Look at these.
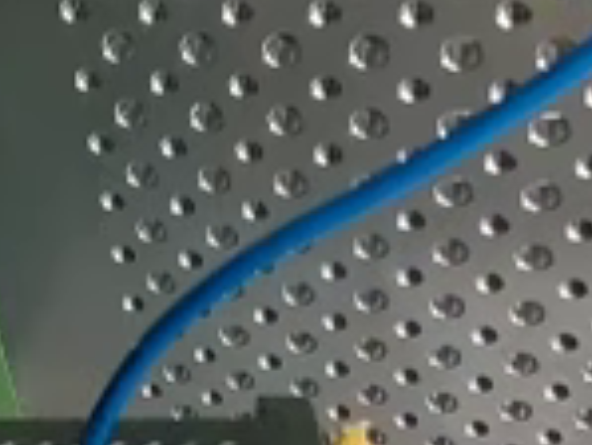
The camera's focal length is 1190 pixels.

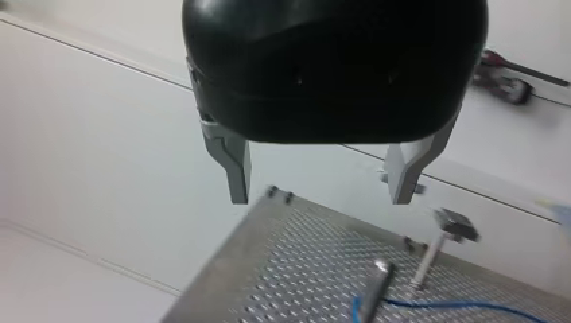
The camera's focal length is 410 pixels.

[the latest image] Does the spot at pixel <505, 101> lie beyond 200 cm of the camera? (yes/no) no
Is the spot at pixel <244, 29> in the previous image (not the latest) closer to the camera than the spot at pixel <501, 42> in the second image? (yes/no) yes
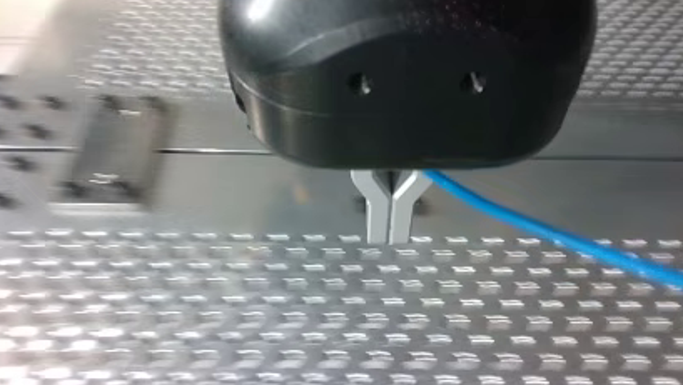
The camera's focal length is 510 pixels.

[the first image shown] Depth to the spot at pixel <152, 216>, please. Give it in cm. about 33.2 cm
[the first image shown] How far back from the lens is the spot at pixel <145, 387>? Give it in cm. about 38.6 cm
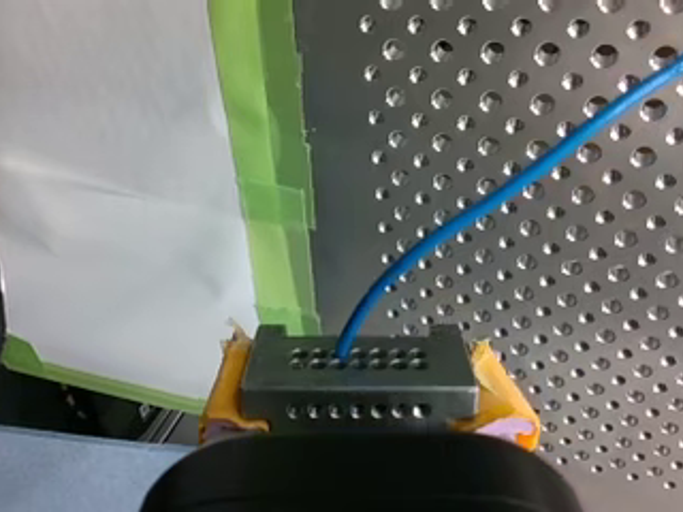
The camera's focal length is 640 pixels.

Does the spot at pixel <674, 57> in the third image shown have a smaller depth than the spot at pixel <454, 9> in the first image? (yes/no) no
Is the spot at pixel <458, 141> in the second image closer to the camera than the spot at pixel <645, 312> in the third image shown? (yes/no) no
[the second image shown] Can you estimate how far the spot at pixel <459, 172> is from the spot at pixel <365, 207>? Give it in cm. about 31.0 cm
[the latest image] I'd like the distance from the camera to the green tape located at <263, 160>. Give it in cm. about 32.8 cm
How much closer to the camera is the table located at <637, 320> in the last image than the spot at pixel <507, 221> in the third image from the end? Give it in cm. 81.1 cm
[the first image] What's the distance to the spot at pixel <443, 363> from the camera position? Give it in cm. about 35.4 cm
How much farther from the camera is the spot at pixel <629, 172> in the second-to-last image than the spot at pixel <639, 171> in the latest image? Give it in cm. 6.0 cm
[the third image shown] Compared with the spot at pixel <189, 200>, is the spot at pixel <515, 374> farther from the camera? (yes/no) no
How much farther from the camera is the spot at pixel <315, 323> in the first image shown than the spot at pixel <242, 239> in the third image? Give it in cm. 6.8 cm
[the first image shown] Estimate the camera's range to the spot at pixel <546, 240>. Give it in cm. about 31.6 cm
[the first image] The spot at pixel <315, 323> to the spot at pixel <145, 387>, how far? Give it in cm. about 7.0 cm
